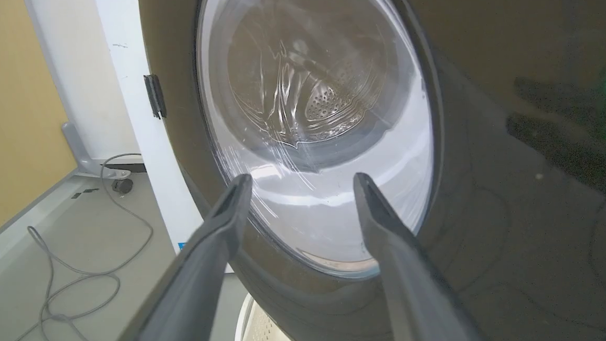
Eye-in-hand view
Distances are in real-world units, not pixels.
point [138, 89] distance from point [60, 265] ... 64.6 centimetres.
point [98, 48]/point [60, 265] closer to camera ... Point [60, 265].
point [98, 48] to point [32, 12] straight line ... 20.7 centimetres.
